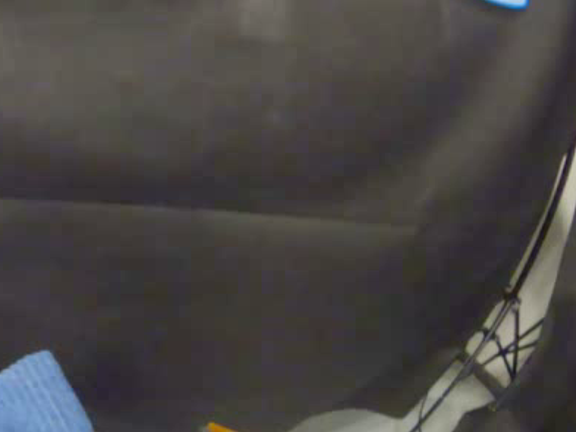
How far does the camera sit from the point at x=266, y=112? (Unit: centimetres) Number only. 54.5
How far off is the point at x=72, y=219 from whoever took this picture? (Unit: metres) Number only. 0.508
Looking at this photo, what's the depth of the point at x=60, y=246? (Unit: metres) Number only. 0.517
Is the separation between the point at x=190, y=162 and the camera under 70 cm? yes
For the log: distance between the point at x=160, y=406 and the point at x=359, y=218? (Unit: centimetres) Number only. 47.1
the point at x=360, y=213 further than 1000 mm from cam no
